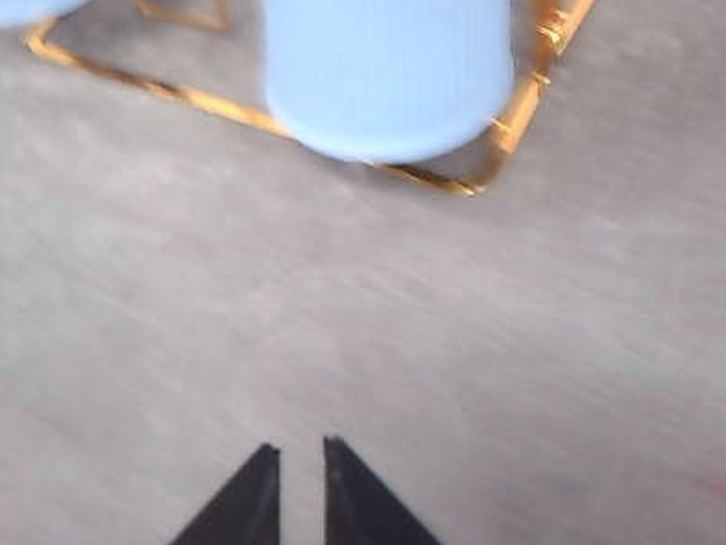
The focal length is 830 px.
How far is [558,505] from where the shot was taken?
0.243 m

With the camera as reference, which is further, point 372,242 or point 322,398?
point 372,242

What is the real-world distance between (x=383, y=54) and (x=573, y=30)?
5.23 inches

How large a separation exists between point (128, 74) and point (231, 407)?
0.171 meters

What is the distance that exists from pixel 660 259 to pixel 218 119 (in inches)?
6.95

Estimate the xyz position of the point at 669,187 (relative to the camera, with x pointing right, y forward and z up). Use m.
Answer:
(0.105, 0.298, 0.029)

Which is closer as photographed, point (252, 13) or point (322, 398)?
point (322, 398)

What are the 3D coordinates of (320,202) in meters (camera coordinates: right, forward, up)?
(-0.016, 0.311, 0.026)

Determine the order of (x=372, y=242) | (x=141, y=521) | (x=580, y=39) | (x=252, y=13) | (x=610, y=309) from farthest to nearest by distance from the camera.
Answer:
(x=252, y=13) > (x=580, y=39) > (x=372, y=242) > (x=610, y=309) > (x=141, y=521)

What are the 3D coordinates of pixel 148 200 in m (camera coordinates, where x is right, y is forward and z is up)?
(-0.083, 0.320, 0.028)

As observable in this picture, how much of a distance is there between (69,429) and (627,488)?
0.568 ft

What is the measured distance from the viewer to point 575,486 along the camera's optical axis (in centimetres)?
24.5

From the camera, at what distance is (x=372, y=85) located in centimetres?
24.8

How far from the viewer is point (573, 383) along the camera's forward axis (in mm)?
263

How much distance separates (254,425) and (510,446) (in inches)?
3.12

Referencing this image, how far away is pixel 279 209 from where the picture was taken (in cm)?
31.1

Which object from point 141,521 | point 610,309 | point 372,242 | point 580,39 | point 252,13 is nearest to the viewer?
point 141,521

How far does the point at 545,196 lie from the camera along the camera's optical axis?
0.302m

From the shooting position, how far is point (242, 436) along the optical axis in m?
0.262

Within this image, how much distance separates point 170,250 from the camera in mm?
306

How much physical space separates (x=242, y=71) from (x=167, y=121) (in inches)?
1.56

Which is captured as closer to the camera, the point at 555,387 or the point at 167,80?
the point at 555,387

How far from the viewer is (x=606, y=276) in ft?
0.925
